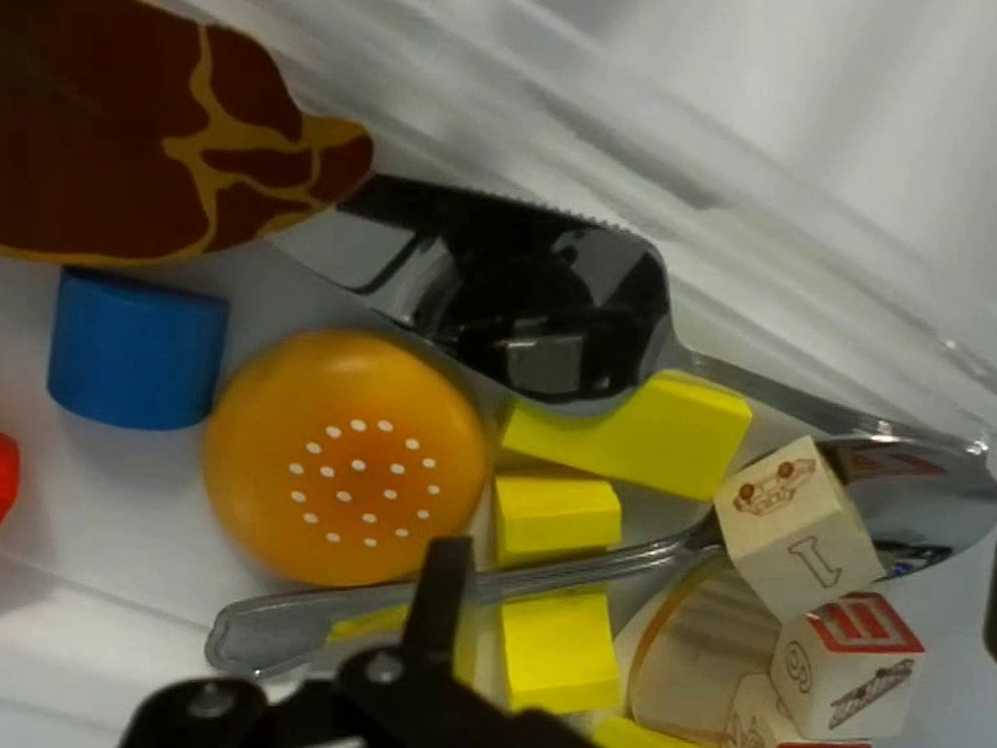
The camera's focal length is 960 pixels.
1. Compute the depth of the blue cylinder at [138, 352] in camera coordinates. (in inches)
8.5 in.
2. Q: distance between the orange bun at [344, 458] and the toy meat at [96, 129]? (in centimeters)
8.8 cm.
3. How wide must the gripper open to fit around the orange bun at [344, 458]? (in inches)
2.7 in.
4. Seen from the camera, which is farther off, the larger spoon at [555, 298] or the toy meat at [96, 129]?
The larger spoon.
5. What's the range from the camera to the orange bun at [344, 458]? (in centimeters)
23.3 cm.
